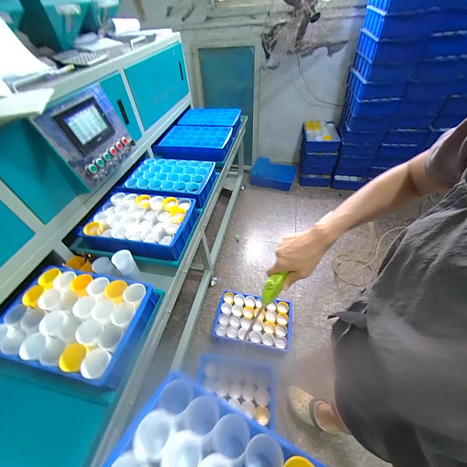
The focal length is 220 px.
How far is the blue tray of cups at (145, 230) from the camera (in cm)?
93.3
